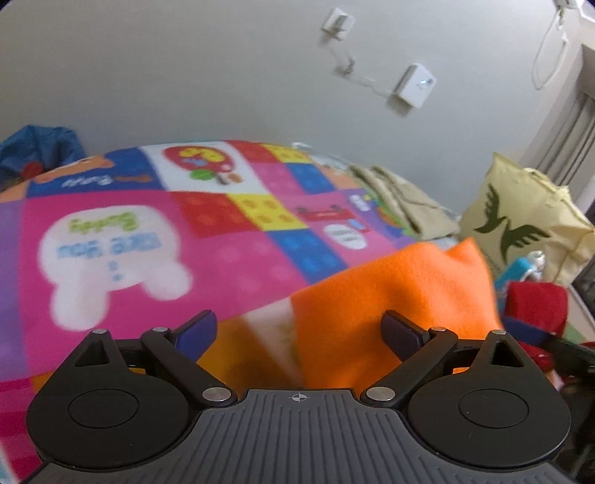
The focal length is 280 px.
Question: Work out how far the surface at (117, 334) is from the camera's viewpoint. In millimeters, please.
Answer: 161

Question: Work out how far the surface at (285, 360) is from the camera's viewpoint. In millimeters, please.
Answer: 219

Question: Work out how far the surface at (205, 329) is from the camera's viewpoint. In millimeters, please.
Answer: 120

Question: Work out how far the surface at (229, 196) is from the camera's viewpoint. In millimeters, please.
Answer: 375

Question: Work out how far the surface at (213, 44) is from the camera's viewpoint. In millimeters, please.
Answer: 572

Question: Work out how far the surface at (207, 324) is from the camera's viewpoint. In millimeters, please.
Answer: 123

